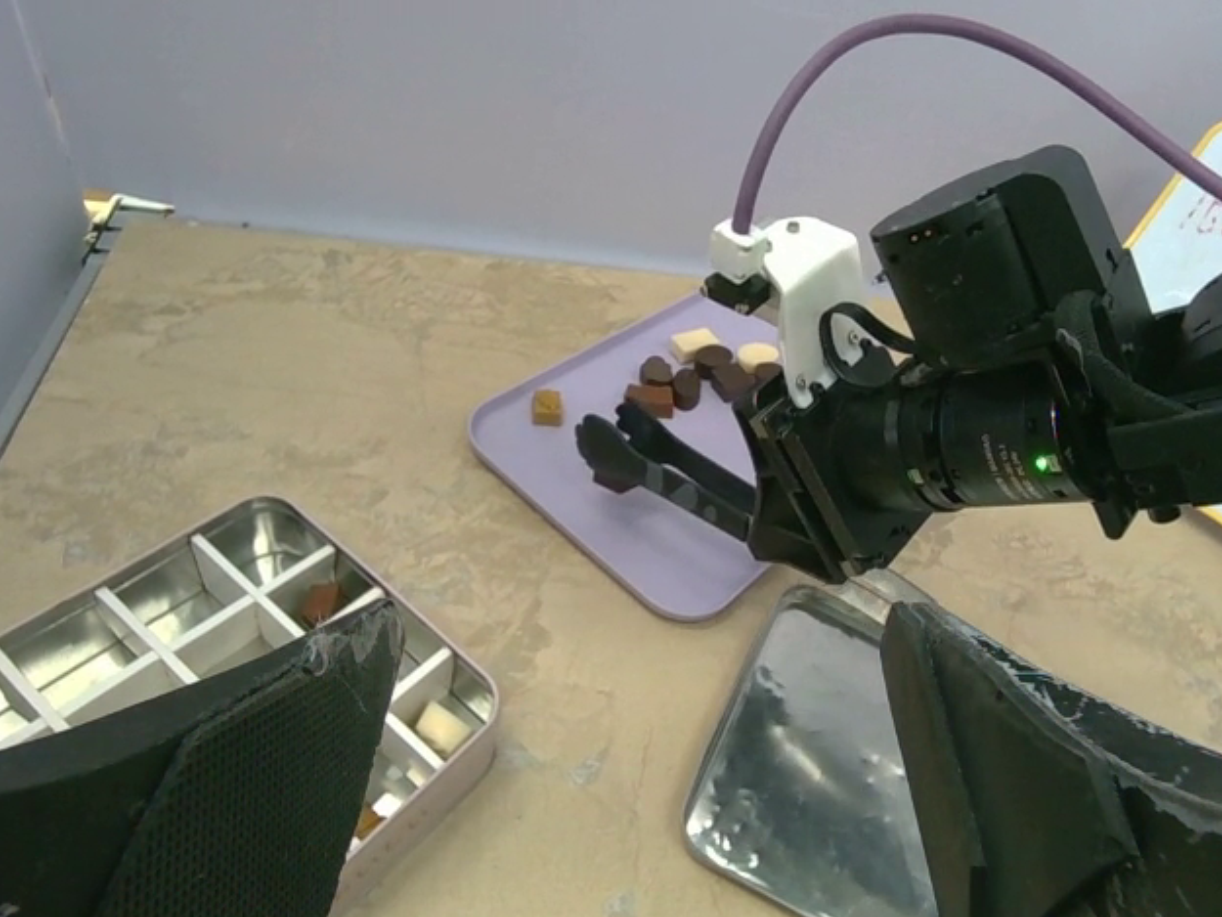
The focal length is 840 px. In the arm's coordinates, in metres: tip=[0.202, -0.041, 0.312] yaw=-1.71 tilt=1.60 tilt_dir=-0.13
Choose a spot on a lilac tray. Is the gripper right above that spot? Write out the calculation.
Lilac tray: at (671, 558)
Spot straight below the gripper: below the picture
Gap right in the picture ≈ 0.053 m
Gap up in the picture ≈ 0.255 m
Picture right, in the arm's axes = (cos(yaw), sin(yaw)) = (cos(-1.71), sin(-1.71)) = (-0.139, -0.990)
Picture up, in the arm's axes = (-sin(yaw), cos(yaw)) = (0.990, -0.139)
Move = gap right × picture right + gap up × picture up = 0.053 × (-0.139, -0.990) + 0.255 × (0.990, -0.139) = (0.245, -0.088) m
Goal = tip + move = (0.202, -0.041) + (0.245, -0.088) = (0.447, -0.129) m
Length of the move = √(0.245² + (-0.088)²) = 0.260 m
Lined up (within 0.02 m)? 0.260 ≥ 0.02, so no
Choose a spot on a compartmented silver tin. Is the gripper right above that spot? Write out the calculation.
Compartmented silver tin: at (194, 611)
Spot straight below the gripper: below the picture
Gap right in the picture ≈ -0.195 m
Gap up in the picture ≈ 0.161 m
Picture right, in the arm's axes = (cos(yaw), sin(yaw)) = (cos(-1.71), sin(-1.71)) = (-0.139, -0.990)
Picture up, in the arm's axes = (-sin(yaw), cos(yaw)) = (0.990, -0.139)
Move = gap right × picture right + gap up × picture up = -0.195 × (-0.139, -0.990) + 0.161 × (0.990, -0.139) = (0.186, 0.171) m
Goal = tip + move = (0.202, -0.041) + (0.186, 0.171) = (0.388, 0.130) m
Length of the move = √(0.186² + 0.171²) = 0.253 m
Lined up (within 0.02 m)? 0.253 ≥ 0.02, so no
